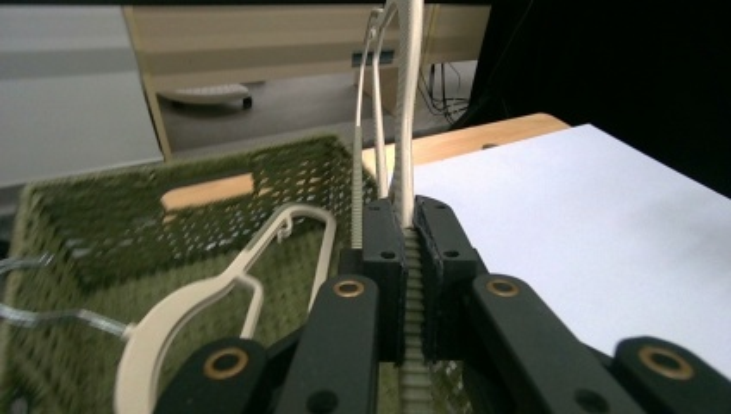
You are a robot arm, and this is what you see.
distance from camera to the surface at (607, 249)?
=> 47.4 centimetres
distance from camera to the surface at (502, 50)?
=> 150.1 centimetres
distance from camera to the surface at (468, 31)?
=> 183.9 centimetres
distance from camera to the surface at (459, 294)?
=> 8.1 centimetres
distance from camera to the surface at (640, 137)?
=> 113.4 centimetres
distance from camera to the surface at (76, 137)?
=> 118.9 centimetres
